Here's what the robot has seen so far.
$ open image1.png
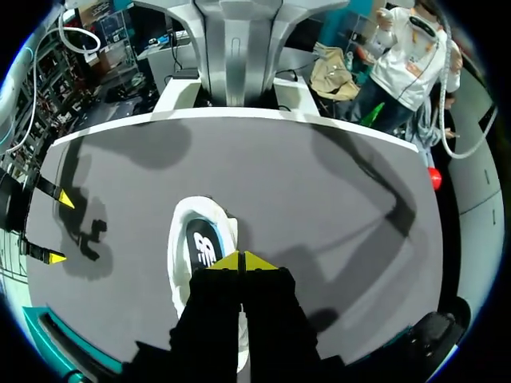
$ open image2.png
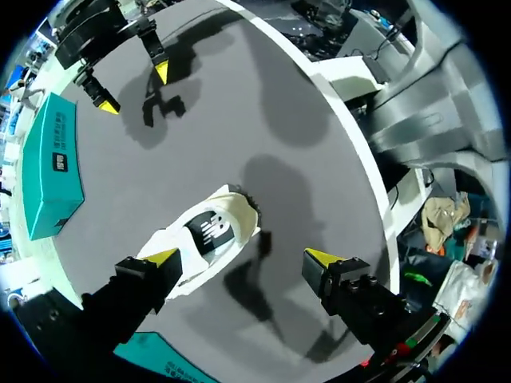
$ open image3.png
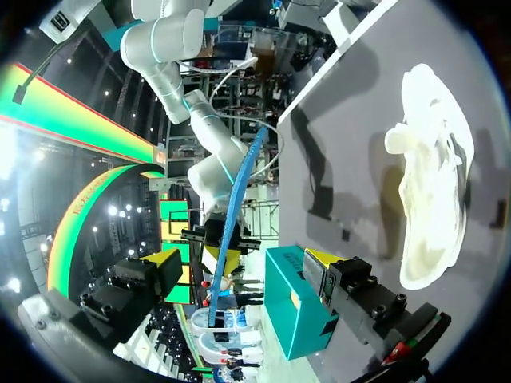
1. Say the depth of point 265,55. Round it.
264 cm
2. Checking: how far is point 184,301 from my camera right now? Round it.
534 cm
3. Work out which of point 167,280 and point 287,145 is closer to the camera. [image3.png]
point 167,280
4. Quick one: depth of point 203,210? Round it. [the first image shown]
17 cm
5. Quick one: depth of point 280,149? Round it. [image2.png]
29 cm
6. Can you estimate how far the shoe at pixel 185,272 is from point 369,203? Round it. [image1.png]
39 cm
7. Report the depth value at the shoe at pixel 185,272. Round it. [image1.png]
20 cm
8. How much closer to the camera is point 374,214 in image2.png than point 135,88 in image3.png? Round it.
349 cm
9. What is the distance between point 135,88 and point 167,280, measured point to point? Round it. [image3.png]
625 cm
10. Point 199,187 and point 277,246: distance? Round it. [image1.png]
17 cm
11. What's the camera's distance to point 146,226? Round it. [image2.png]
28 cm
